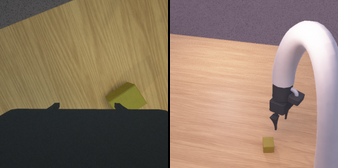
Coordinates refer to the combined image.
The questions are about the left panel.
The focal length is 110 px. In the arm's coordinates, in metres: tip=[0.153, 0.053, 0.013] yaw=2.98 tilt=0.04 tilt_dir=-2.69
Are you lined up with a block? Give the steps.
Block: at (127, 97)
Where the gripper would land: (85, 91)
Offset right in the image ≈ 0.066 m
Offset up in the image ≈ -0.001 m
Image right, in the arm's axes = (cos(yaw), sin(yaw)) = (cos(2.98), sin(2.98)) = (-0.987, 0.161)
Image up, in the arm's axes = (-sin(yaw), cos(yaw)) = (-0.161, -0.987)
Move = offset right × image right + offset up × image up = 0.066 × (-0.987, 0.161) + (-0.001) × (-0.161, -0.987) = (-0.065, 0.012) m
Goal = tip + move = (0.153, 0.053) + (-0.065, 0.012) = (0.088, 0.065) m
Distance to move = √((-0.065)² + 0.012²) = 0.066 m
Lined up (within 0.02 m)? 0.066 ≥ 0.02, so no
